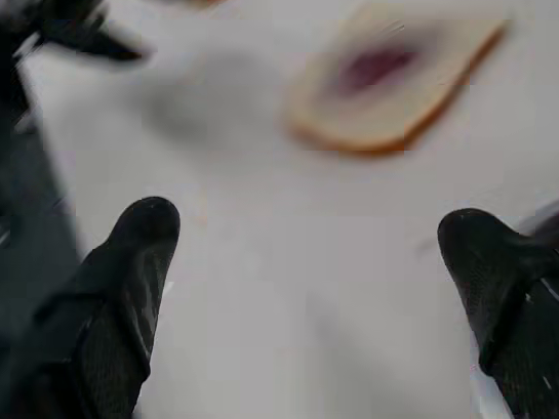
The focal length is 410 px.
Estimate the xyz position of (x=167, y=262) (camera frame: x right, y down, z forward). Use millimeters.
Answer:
(-27, 13, 97)

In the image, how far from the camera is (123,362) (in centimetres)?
6.9

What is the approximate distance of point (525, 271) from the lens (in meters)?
0.07

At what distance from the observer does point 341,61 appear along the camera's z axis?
328mm

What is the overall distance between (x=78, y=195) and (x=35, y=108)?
21.0cm

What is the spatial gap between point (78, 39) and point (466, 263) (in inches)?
11.65

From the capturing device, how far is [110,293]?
0.212 ft

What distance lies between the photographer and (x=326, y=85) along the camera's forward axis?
31.1 cm

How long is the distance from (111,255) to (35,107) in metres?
0.51

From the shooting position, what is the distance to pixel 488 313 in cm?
8.1

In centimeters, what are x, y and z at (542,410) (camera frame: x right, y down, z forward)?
(4.4, 3.3, 6.8)

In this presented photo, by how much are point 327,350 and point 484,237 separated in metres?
0.14

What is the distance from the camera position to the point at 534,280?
0.223 ft

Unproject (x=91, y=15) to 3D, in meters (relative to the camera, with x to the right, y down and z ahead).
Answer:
(-0.137, -0.142, 0.284)

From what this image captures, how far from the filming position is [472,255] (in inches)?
3.46

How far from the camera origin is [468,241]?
0.09 meters
